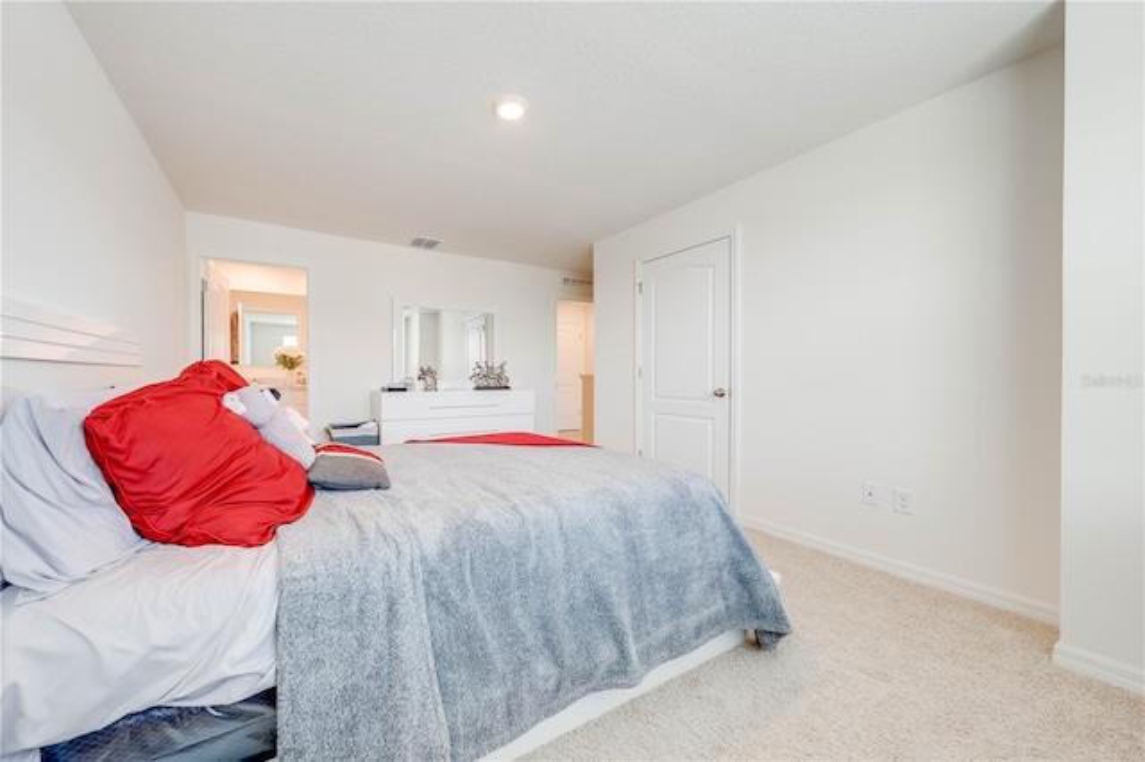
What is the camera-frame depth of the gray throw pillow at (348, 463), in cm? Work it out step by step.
Edges: (307, 471), (387, 471)
Physical size parallel to the image plane ≈ 26.4 cm
Size in the image = 387 - 307 = 80 px
Focal length ≈ 470 px
Distance from the camera = focal length * physical size / size in the image = 470 * 26.4 / 80 = 155.1 cm
